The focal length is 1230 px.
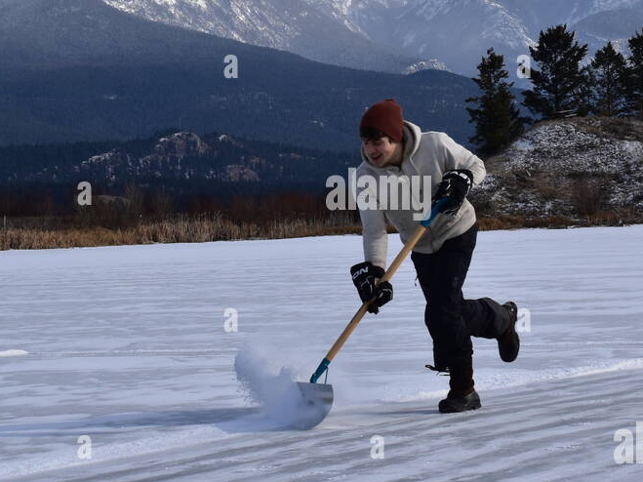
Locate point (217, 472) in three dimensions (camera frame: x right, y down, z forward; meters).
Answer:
(-0.51, 1.13, 6.05)

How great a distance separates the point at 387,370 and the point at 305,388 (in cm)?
243

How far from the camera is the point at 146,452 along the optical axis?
680 cm

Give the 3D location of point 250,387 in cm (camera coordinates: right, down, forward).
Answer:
(-46, 95, 799)

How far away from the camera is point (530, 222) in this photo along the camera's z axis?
52.8m

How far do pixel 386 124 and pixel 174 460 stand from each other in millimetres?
2389

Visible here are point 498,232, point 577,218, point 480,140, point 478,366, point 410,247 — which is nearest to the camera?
point 410,247

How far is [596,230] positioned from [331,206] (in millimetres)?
9733

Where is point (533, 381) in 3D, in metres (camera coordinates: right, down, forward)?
(1.54, 1.02, 8.91)

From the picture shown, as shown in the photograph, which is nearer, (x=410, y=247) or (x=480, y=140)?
(x=410, y=247)

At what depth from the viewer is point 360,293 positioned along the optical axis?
25.2 feet

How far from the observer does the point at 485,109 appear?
77472mm

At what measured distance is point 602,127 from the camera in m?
69.0

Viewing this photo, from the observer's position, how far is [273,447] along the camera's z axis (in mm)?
6696

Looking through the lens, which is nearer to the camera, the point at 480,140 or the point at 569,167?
the point at 569,167

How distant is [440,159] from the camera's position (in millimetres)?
7680

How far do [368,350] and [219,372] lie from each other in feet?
5.68

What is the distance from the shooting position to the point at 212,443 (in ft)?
22.7

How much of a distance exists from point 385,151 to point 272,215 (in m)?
39.4

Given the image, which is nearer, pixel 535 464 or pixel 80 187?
pixel 535 464

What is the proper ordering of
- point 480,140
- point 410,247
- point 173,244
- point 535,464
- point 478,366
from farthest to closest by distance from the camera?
point 480,140
point 173,244
point 478,366
point 410,247
point 535,464

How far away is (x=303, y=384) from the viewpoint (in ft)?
24.3

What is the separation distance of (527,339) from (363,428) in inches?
179
